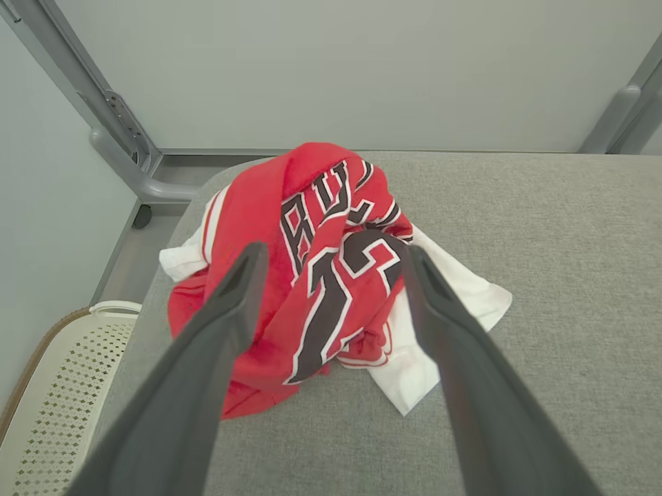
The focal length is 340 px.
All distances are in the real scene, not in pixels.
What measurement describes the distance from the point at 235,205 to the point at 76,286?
52.7 cm

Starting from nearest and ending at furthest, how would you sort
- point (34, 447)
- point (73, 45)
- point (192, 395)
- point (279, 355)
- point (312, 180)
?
point (192, 395)
point (279, 355)
point (312, 180)
point (34, 447)
point (73, 45)

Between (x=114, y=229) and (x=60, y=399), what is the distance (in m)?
0.30

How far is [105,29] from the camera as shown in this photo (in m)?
0.53

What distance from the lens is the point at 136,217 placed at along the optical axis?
69.9 centimetres

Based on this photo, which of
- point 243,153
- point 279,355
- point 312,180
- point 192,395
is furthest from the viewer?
point 243,153

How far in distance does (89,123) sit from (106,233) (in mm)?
198

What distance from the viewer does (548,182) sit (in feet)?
0.98

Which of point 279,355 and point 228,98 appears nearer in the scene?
point 279,355

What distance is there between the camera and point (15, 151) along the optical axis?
43.8 centimetres

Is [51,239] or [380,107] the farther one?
[380,107]

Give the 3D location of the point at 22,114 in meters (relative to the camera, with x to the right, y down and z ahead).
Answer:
(-0.437, -0.190, 0.443)

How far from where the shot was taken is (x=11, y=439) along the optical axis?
42.5 cm

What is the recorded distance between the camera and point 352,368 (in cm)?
21.8

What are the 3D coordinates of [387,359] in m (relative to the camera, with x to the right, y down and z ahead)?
(0.034, 0.068, 0.207)

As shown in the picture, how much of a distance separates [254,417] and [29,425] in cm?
46.7

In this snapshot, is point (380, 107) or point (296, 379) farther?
point (380, 107)

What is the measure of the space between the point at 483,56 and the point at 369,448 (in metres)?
0.58

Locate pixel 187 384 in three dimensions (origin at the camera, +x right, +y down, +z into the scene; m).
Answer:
(-0.027, 0.026, 0.063)

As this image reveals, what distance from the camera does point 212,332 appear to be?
72 millimetres

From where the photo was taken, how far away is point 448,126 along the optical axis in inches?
25.33

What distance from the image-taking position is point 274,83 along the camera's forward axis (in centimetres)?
59.8
